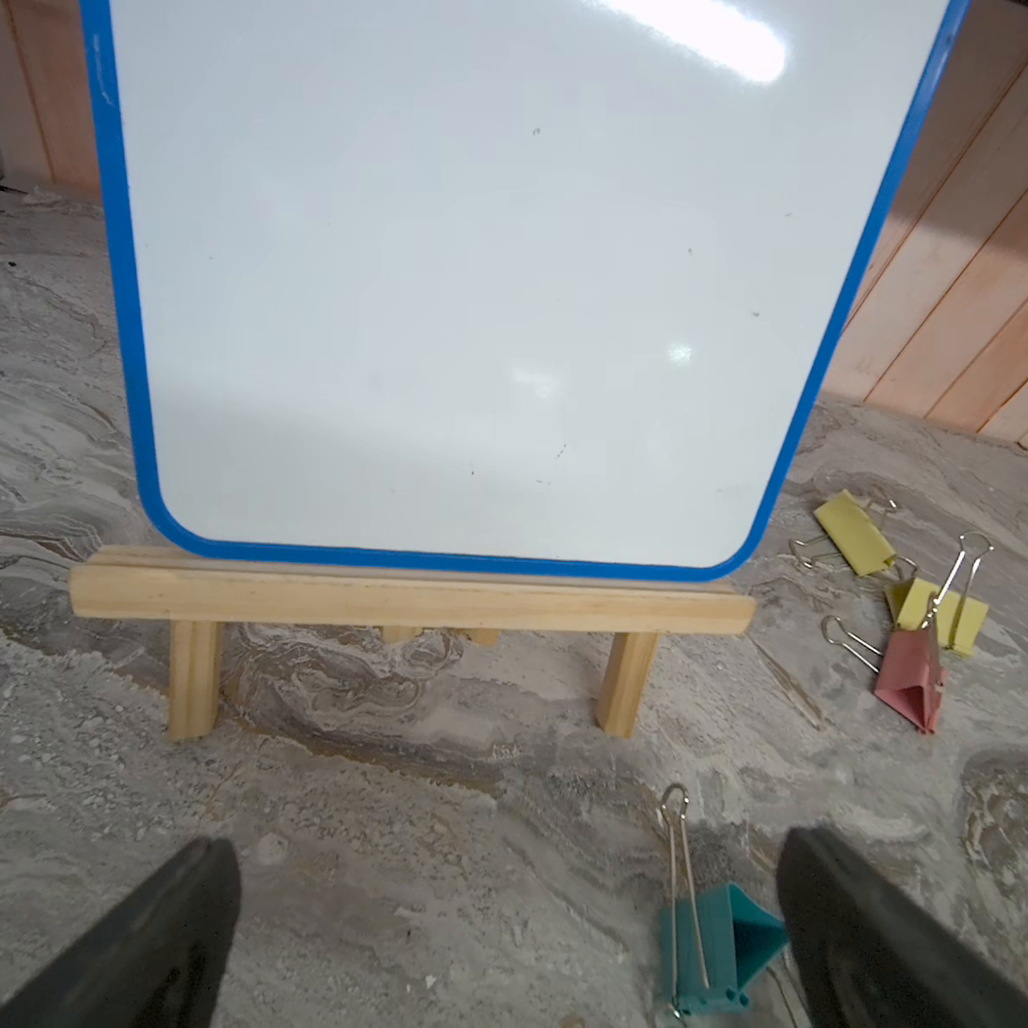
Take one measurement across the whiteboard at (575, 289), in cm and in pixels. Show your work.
Real span ~ 20.7 cm
Opposite edges: (116, 289), (855, 289)
Apparent span = 855 - 116 = 739 px
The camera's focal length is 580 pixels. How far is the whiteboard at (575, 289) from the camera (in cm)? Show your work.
Distance = focal length * real span / apparent span = 580 * 20.7 / 739 = 16.2 cm
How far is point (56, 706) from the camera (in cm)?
21.3
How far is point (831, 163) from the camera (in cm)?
15.9
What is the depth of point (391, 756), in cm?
23.3
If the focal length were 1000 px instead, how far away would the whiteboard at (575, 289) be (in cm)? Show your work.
Distance = focal length * real span / apparent span = 1000 * 20.7 / 739 = 28.0 cm
